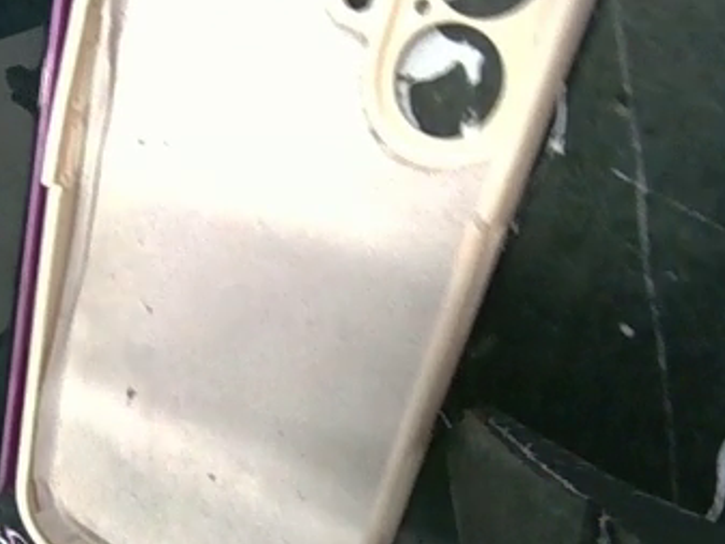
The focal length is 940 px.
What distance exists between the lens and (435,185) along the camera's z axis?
0.467ft

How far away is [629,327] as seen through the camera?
141 millimetres

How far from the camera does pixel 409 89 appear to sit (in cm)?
14.1

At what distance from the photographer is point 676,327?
0.139 metres

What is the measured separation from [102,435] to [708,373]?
11.2 cm

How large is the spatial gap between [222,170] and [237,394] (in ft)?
0.134

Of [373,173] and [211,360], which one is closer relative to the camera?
[373,173]

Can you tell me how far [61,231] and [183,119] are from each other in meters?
0.033

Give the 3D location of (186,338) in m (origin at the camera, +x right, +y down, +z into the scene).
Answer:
(-0.033, 0.012, 0.169)

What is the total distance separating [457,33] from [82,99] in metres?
0.066

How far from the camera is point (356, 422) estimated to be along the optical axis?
15.8 cm

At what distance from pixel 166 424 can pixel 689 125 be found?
4.11 inches

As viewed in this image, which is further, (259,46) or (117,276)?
(117,276)

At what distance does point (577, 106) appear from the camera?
0.136 m

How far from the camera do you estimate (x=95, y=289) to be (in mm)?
173

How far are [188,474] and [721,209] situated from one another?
104 mm

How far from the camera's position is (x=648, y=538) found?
0.305ft

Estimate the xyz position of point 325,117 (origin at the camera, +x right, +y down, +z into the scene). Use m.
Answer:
(-0.006, -0.024, 0.147)

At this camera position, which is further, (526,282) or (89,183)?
(89,183)

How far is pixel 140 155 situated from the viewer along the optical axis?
0.527ft

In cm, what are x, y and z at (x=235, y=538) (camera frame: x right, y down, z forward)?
(-2.5, 5.2, 17.7)
